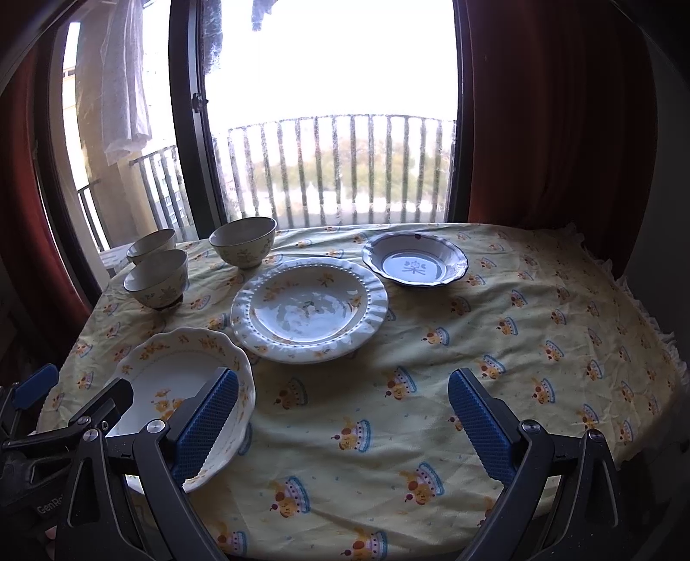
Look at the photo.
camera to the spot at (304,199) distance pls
76.6 centimeters

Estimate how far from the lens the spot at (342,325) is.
33.2 centimeters

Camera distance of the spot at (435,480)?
18.4 centimeters

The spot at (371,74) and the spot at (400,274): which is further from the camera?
the spot at (371,74)

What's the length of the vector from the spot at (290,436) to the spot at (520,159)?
70.5 centimeters

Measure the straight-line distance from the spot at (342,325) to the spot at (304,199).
55.8 centimeters

